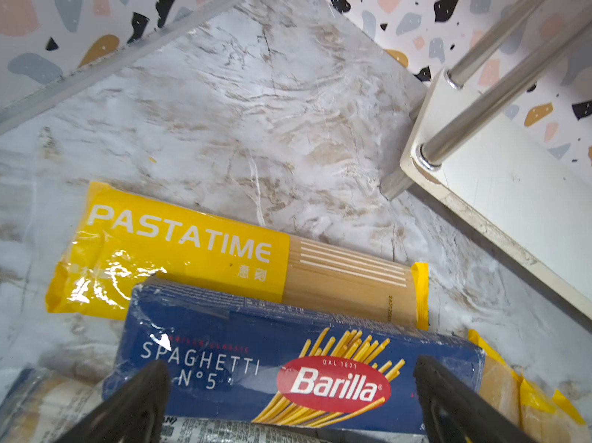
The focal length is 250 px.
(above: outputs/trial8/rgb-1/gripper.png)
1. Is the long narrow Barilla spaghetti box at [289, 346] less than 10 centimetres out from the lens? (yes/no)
No.
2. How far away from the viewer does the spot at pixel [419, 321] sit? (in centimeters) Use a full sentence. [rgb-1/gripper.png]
From the lens, the spot at pixel [419, 321] is about 23.3 centimetres away.
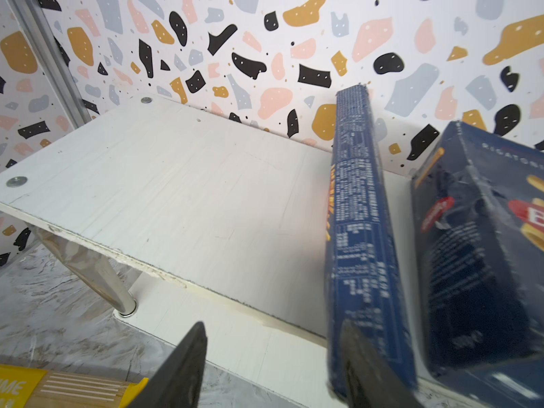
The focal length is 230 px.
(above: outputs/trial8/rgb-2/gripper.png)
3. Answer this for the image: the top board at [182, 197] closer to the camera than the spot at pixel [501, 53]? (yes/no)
Yes.
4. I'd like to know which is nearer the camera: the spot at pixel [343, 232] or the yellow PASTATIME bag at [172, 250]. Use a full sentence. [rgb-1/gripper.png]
Of the spot at pixel [343, 232] and the yellow PASTATIME bag at [172, 250], the one in front from the camera's view is the yellow PASTATIME bag at [172, 250].
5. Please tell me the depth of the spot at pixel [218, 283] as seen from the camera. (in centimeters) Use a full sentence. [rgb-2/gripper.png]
The spot at pixel [218, 283] appears at a camera distance of 16.0 centimetres.
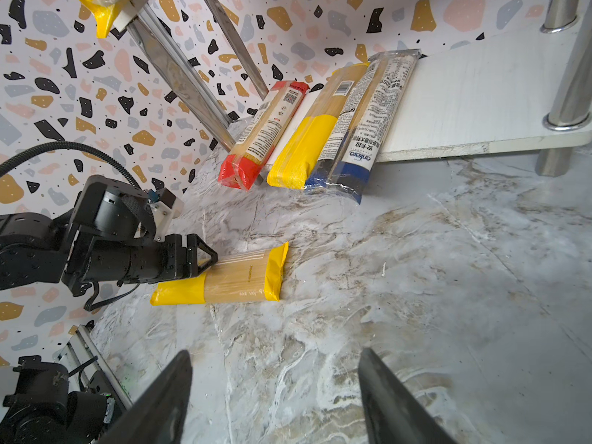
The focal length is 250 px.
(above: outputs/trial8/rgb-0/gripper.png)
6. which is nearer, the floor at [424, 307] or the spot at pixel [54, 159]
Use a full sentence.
Checking the floor at [424, 307] against the spot at pixel [54, 159], the one with less depth is the floor at [424, 307].
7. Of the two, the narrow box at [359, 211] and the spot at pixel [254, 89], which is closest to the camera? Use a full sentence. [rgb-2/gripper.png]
Depth-wise, of the narrow box at [359, 211] and the spot at pixel [254, 89], the nearer is the narrow box at [359, 211].
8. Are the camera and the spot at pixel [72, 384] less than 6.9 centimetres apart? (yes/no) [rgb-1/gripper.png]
No.
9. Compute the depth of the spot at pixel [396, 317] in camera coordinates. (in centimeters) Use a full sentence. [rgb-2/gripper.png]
The range from the camera to the spot at pixel [396, 317] is 10.1 centimetres.
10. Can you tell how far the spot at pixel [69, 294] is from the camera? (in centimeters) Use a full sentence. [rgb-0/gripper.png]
The spot at pixel [69, 294] lies at roughly 58.1 centimetres from the camera.
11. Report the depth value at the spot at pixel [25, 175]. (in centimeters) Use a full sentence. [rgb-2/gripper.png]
As far as I can tell, the spot at pixel [25, 175] is 19.6 centimetres from the camera.
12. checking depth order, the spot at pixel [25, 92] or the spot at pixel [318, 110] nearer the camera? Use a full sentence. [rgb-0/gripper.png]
Checking the spot at pixel [25, 92] against the spot at pixel [318, 110], the one with less depth is the spot at pixel [318, 110].
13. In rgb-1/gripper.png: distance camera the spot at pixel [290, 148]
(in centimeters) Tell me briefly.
The depth of the spot at pixel [290, 148] is 28.8 centimetres.
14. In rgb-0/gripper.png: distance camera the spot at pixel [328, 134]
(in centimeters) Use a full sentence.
As far as I can tell, the spot at pixel [328, 134] is 39.4 centimetres from the camera.
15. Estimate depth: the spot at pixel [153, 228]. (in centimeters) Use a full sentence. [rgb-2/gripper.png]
The estimated depth of the spot at pixel [153, 228] from the camera is 18.1 centimetres.
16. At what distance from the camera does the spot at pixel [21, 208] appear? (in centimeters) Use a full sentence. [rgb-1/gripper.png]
The depth at the spot at pixel [21, 208] is 18.2 centimetres.
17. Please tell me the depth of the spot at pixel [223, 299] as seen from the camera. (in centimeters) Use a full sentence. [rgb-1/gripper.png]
The camera is separated from the spot at pixel [223, 299] by 16.1 centimetres.
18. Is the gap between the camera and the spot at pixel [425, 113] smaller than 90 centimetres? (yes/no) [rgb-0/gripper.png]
Yes.
